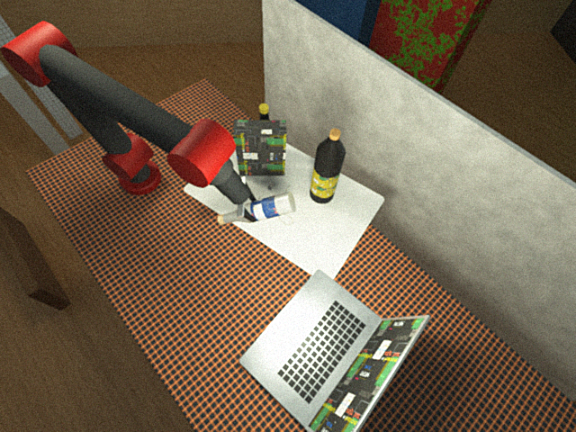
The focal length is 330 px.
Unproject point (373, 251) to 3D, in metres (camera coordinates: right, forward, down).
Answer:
(0.279, 1.097, 0.117)

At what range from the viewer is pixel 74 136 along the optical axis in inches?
96.89

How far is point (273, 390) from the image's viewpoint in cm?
87.8

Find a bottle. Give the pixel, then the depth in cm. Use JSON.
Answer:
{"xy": [264, 209], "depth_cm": 92.3}

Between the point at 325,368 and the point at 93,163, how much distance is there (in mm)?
1068

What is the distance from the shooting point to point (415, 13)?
6.106 feet

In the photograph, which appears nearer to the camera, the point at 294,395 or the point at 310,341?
the point at 294,395

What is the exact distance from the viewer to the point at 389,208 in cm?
159.4

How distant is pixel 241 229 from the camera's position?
1.119 metres

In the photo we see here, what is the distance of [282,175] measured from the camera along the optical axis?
1225mm

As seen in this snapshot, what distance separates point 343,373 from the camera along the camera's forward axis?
0.904 meters

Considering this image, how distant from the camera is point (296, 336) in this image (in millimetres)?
946

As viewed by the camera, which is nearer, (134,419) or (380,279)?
(380,279)

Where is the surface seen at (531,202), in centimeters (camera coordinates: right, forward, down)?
(74.7, 102.6, -4.3)

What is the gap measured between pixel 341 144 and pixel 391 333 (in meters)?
0.530

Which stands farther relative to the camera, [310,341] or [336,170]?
[336,170]

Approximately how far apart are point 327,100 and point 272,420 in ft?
4.020

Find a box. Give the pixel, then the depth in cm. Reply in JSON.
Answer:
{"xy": [260, 147], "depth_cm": 108.9}

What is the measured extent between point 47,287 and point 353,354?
5.334ft

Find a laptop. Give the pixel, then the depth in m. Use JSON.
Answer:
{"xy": [330, 355], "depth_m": 0.923}
